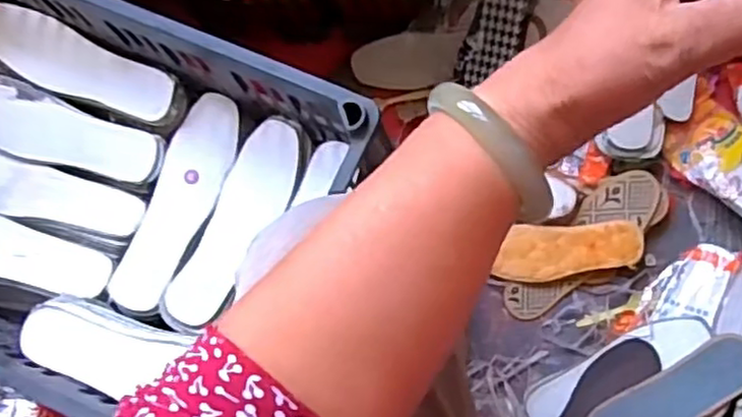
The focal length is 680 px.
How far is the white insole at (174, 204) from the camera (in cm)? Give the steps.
Endpoints: (226, 96), (128, 314)
True size ≈ 24.3 cm
Size in pixels = √((226 − 128)² + (314 − 96)²) = 239 px
Distance from the camera = focal length × true size ÷ size in pixels = 680 × 24.3 ÷ 239 = 69.1 cm
